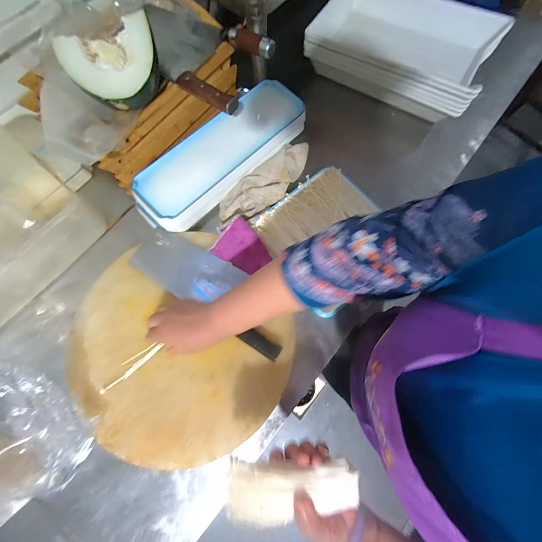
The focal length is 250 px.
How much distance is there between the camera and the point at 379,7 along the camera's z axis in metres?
0.645

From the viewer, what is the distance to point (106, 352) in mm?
448

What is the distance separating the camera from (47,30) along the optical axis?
47.4 centimetres

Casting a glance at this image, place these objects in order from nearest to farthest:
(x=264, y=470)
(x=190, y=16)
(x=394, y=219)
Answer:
(x=394, y=219) < (x=264, y=470) < (x=190, y=16)

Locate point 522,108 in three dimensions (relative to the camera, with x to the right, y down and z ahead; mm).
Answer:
(1318, -850, 1298)

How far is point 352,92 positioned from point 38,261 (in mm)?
812

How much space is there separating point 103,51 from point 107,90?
0.067 metres

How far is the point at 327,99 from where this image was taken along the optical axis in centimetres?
67.5

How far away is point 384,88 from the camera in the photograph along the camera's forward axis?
0.583m

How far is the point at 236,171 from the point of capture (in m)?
0.546

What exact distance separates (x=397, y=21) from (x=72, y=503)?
1.226 m

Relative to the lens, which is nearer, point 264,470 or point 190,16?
point 264,470

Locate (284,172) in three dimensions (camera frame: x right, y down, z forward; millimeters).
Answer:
(31, -216, 547)

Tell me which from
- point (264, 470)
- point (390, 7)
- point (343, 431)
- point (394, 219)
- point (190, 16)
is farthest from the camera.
point (343, 431)

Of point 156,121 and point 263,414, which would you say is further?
point 156,121

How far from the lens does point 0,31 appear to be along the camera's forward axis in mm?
458

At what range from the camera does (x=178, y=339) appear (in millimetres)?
356

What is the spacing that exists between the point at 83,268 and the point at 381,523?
67.0 centimetres

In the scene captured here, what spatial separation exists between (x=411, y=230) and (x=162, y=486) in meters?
0.542

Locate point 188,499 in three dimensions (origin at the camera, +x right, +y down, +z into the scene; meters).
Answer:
(-0.136, 0.378, 0.409)

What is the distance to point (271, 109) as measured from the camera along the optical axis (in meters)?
0.566

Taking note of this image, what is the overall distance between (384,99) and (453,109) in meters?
0.156
